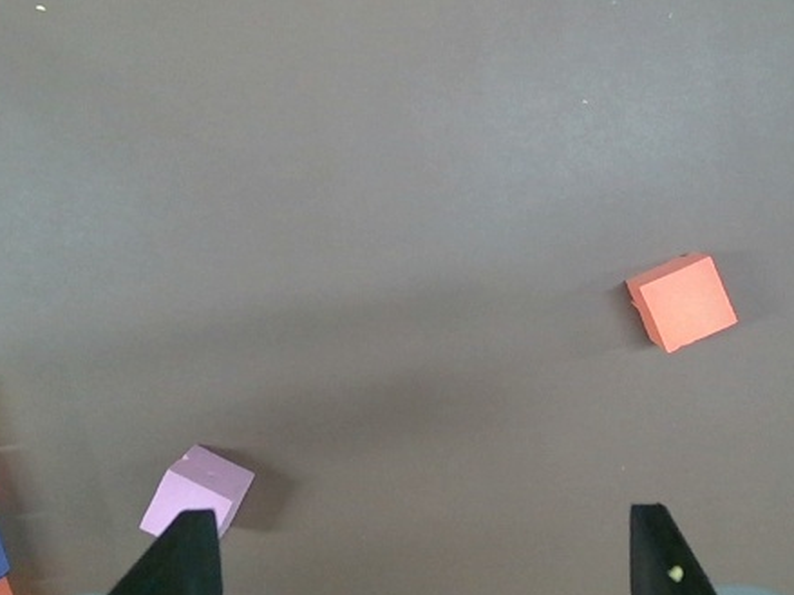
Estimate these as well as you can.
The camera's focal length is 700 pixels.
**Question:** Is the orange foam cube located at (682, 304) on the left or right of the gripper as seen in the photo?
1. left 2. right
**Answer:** 2

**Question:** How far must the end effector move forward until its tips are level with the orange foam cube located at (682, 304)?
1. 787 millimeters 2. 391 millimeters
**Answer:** 2

